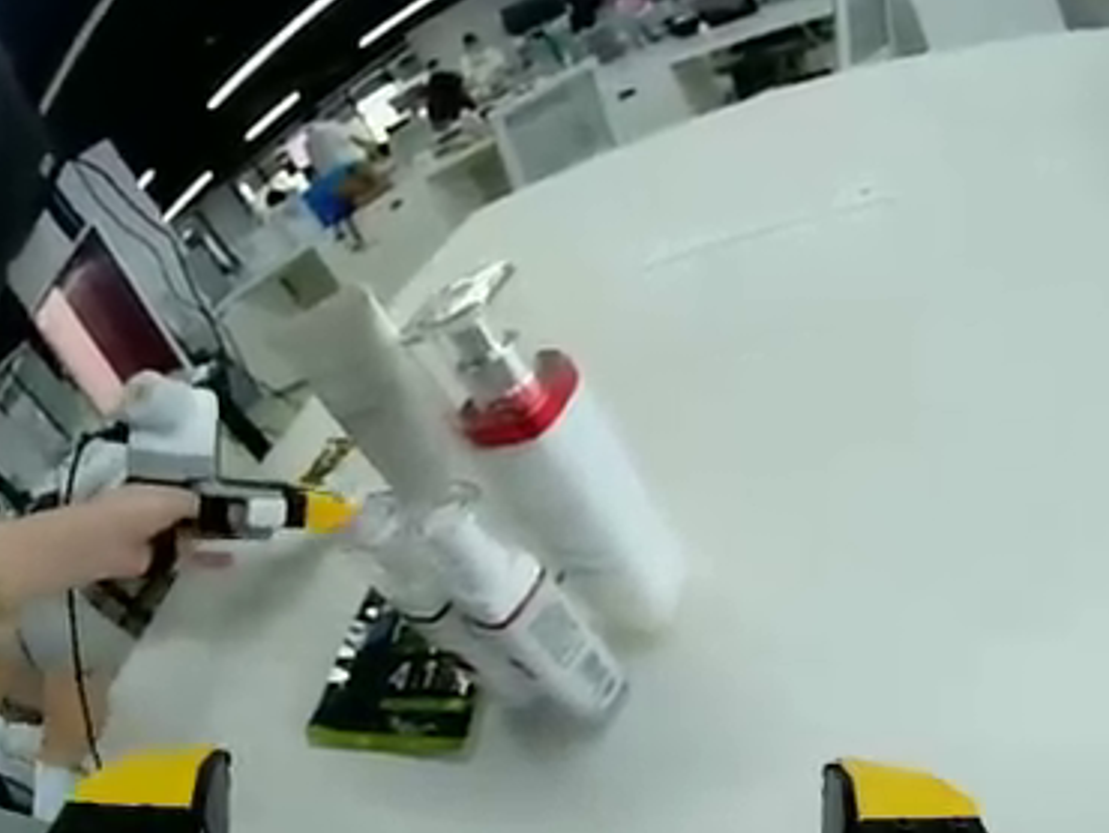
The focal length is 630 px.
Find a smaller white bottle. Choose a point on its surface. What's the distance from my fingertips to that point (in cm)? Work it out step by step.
Where the fingertips would meet: at (549, 730), depth ~ 12.8 cm
Smaller white bottle: at (508, 600), depth ~ 20.3 cm
Ahead = object depth - fingertip depth = 20.3 - 12.8 = 7.5 cm
Right of the fingertips ~ -0.8 cm
Down from the fingertips ~ -1.3 cm
Total distance = sqrt(ahead**2 + right**2 + down**2) = sqrt(7.5**2 + (-0.8)**2 + (-1.3)**2) = 7.7 cm
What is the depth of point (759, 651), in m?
0.234
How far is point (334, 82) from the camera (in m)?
4.602
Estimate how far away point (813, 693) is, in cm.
20.7
